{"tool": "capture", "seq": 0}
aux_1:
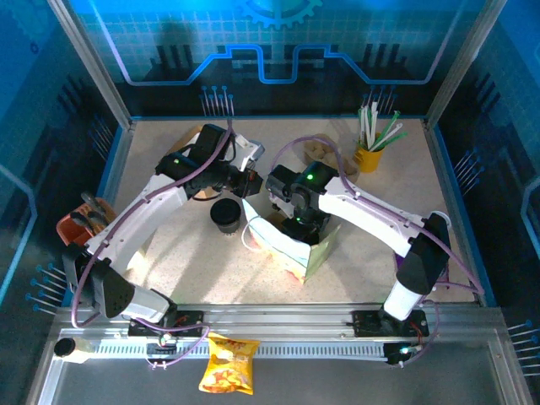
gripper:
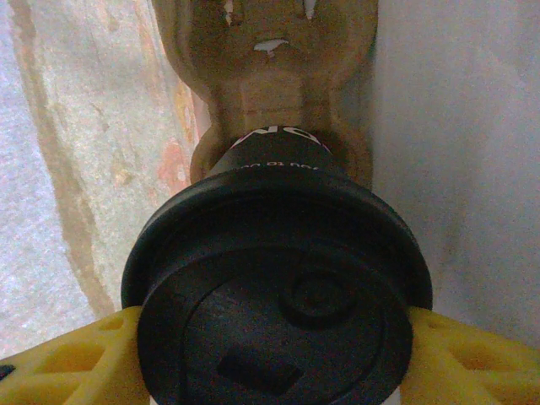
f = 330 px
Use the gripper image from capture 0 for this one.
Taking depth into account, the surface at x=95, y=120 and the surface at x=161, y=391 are 17.6 centimeters apart.
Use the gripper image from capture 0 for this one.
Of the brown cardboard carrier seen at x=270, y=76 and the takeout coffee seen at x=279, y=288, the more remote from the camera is the brown cardboard carrier.
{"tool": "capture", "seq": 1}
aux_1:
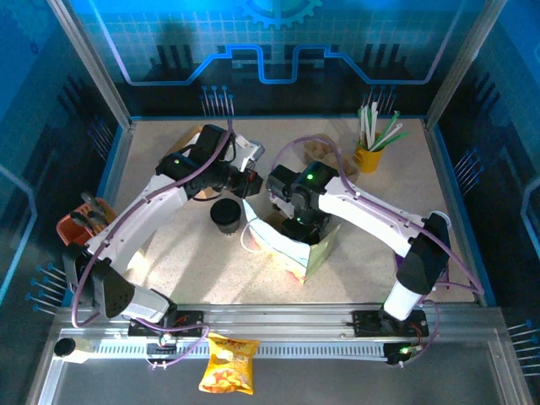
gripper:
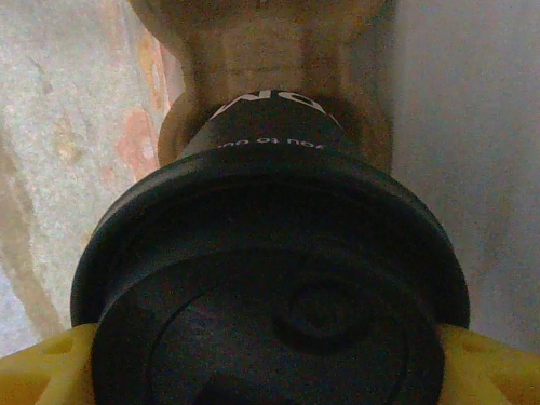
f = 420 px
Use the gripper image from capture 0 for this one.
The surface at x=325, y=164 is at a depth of 10.8 centimeters.
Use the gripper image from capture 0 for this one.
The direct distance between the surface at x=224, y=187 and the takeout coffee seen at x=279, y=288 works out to 2.6 centimeters.
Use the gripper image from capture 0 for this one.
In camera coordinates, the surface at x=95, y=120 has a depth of 20.2 centimeters.
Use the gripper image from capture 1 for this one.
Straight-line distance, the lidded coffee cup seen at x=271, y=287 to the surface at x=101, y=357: 3.4 centimeters.
